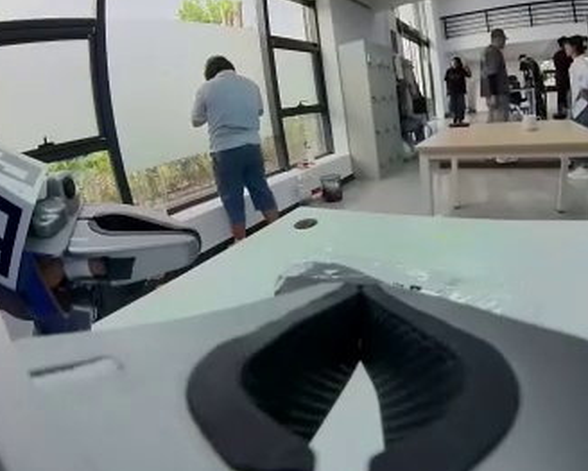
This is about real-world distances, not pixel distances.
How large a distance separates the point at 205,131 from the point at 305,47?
1.774 meters

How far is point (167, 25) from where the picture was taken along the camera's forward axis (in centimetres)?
186.9

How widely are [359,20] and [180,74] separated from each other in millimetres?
2897

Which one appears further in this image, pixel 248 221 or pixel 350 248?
pixel 248 221

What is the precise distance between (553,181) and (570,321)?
9.956 ft

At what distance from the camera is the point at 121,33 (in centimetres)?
164.6

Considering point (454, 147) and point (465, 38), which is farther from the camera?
point (465, 38)

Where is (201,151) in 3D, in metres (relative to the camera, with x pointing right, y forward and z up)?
(-0.872, 2.433, 0.730)

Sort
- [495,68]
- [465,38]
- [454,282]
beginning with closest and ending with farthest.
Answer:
1. [454,282]
2. [495,68]
3. [465,38]

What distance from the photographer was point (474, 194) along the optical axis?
92.35 inches

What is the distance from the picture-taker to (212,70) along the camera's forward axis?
1.690m

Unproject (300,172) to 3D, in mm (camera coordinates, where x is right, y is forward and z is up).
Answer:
(53, 2818, 648)

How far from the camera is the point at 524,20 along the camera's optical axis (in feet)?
10.001

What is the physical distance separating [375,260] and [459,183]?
112.30 inches

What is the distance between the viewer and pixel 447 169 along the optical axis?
322.1cm

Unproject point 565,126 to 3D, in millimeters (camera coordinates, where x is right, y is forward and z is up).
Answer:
(1717, 1077, 588)

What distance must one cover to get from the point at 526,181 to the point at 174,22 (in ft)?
12.796

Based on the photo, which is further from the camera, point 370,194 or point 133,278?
point 370,194

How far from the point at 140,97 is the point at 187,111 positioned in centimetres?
42.8

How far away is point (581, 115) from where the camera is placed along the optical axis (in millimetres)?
1518

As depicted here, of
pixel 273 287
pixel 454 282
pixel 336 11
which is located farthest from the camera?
pixel 336 11

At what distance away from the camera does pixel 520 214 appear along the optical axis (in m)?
1.769

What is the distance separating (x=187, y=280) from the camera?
542 mm
